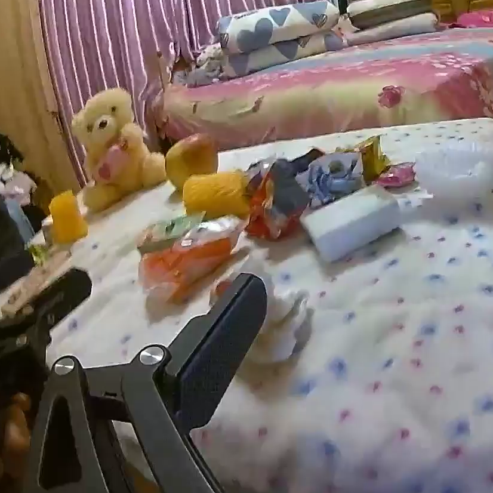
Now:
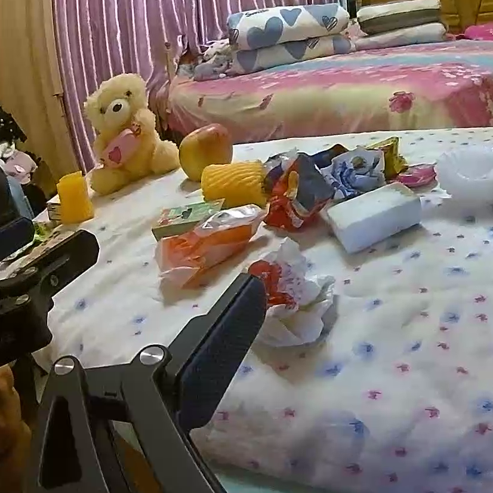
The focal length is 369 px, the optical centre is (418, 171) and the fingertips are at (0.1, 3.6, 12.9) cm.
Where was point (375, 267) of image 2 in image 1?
[351, 277]
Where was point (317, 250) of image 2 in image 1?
[294, 261]
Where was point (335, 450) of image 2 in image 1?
[309, 471]
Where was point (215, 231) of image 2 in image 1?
[193, 246]
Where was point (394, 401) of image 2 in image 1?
[366, 422]
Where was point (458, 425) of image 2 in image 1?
[431, 447]
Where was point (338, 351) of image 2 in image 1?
[311, 369]
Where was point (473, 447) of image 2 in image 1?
[448, 471]
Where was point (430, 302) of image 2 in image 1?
[406, 313]
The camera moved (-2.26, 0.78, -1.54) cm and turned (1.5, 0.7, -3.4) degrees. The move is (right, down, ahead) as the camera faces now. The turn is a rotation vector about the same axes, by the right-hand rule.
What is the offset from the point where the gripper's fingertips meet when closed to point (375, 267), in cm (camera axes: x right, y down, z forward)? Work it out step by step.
In image 1: (351, 277)
Lens distortion: small
Without the rotation = (351, 277) rotated by (-1.5, -0.7, 3.4) degrees = (339, 283)
Shift in x = 339 - 375 = -36 px
Pixels from centre = 339 - 418 = -79 px
Depth = (focal length × move right - pixels from centre × move ahead) / shift = (369 × (-2.26) - (-79) × (-1.54)) / (-36) = (-833.94 - 121.66) / (-36) = -955.6 / (-36) = 26.5 cm
Right of the camera ≈ -3.2 cm
Down from the camera ≈ 7.2 cm
From the fingertips = (right, down, depth) - fingertips = (-3.2, 7.2, 26.5) - (0.1, 3.6, 12.9) = (-3.3, 3.6, 13.6) cm
Between the fingers? no
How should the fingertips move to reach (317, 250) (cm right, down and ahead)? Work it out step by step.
In image 1: (294, 261)
Lens distortion: too large to triangulate
Estimated depth ≈ 29.2 cm
Right of the camera ≈ -8.4 cm
Down from the camera ≈ 6.6 cm
From the fingertips = (right, down, depth) - fingertips = (-8.4, 6.6, 29.2) - (0.1, 3.6, 12.9) = (-8.5, 3.0, 16.3) cm
Between the fingers? no
